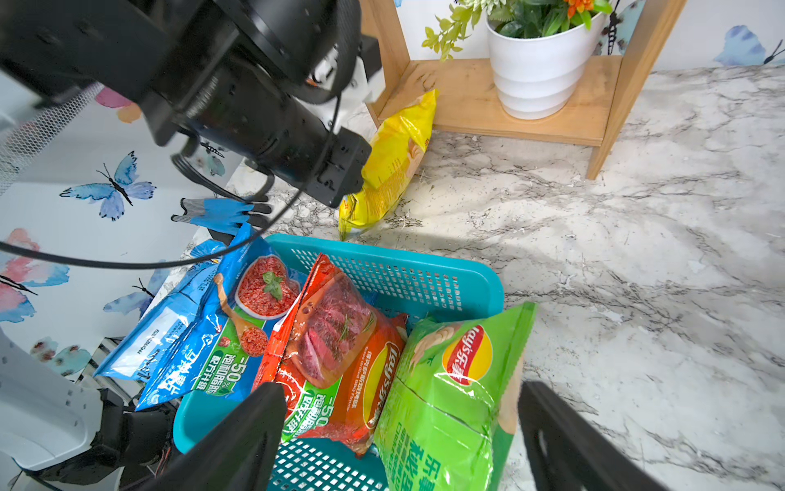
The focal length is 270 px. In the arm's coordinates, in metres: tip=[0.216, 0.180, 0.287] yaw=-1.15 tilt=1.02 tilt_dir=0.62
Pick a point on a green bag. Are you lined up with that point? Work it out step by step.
Green bag: at (437, 430)
Spot straight below the gripper: (446, 407)
Offset right in the image ≈ -0.007 m
Offset up in the image ≈ -0.012 m
Image right, in the arm's axes = (cos(yaw), sin(yaw)) = (cos(-1.15), sin(-1.15)) = (0.408, -0.913)
Image up, in the arm's axes = (-sin(yaw), cos(yaw)) = (0.913, 0.408)
Move = offset right × image right + offset up × image up = -0.007 × (0.408, -0.913) + (-0.012) × (0.913, 0.408) = (-0.014, 0.001) m
New position = tip + move = (0.216, 0.180) + (-0.014, 0.001) = (0.202, 0.181) m
Distance to move = √((-0.014)² + 0.001²) = 0.014 m
Lined up (within 0.02 m)? 0.014 < 0.02, so yes
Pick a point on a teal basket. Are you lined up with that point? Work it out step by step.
Teal basket: at (421, 283)
Spot straight below the gripper: (446, 407)
Offset right in the image ≈ -0.037 m
Offset up in the image ≈ 0.128 m
Image right, in the arm's axes = (cos(yaw), sin(yaw)) = (cos(-1.15), sin(-1.15)) = (0.408, -0.913)
Image up, in the arm's axes = (-sin(yaw), cos(yaw)) = (0.913, 0.408)
Move = offset right × image right + offset up × image up = -0.037 × (0.408, -0.913) + 0.128 × (0.913, 0.408) = (0.102, 0.086) m
New position = tip + move = (0.216, 0.180) + (0.102, 0.086) = (0.318, 0.266) m
Distance to move = √(0.102² + 0.086²) = 0.133 m
Lined up (within 0.02 m)? 0.133 ≥ 0.02, so no
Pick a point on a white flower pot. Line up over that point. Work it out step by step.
White flower pot: at (538, 67)
Spot straight below the gripper: (446, 407)
Offset right in the image ≈ 0.130 m
Offset up in the image ≈ 0.310 m
Image right, in the arm's axes = (cos(yaw), sin(yaw)) = (cos(-1.15), sin(-1.15)) = (0.408, -0.913)
Image up, in the arm's axes = (-sin(yaw), cos(yaw)) = (0.913, 0.408)
Move = offset right × image right + offset up × image up = 0.130 × (0.408, -0.913) + 0.310 × (0.913, 0.408) = (0.336, 0.008) m
New position = tip + move = (0.216, 0.180) + (0.336, 0.008) = (0.552, 0.188) m
Distance to move = √(0.336² + 0.008²) = 0.336 m
Lined up already (within 0.02 m)? 0.336 ≥ 0.02, so no
